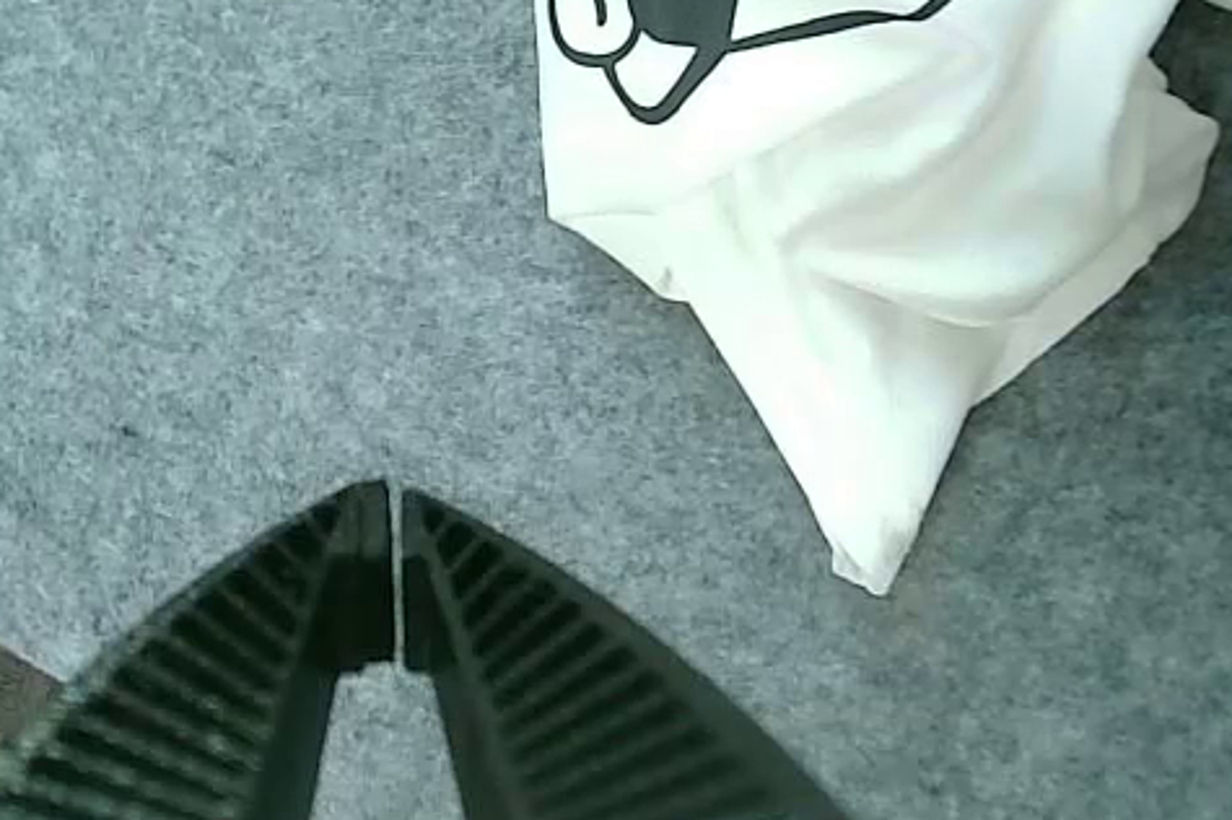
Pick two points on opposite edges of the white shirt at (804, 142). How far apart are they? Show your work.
Physical span ≈ 13.3 cm
Endpoints: (543, 142), (1215, 142)
Span in pixels = 1215 − 543 = 672 px
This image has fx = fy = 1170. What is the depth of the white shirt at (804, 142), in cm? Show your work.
Depth = focal length × physical span / span in pixels = 1170 × 13.3 / 672 = 23.2 cm
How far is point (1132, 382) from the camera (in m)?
0.248
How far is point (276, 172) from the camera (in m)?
0.312
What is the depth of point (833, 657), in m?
0.271
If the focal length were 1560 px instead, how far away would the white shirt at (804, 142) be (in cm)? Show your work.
Depth = focal length × physical span / span in pixels = 1560 × 13.3 / 672 = 30.9 cm
